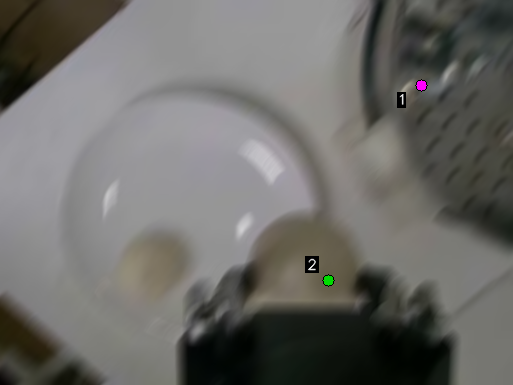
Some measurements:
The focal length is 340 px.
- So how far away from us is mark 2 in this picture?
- The distance between the lens and mark 2 is 21.8 centimeters.
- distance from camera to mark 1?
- The depth of mark 1 is 28.9 centimeters.
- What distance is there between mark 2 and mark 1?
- The direct distance between mark 2 and mark 1 works out to 19.4 centimeters.
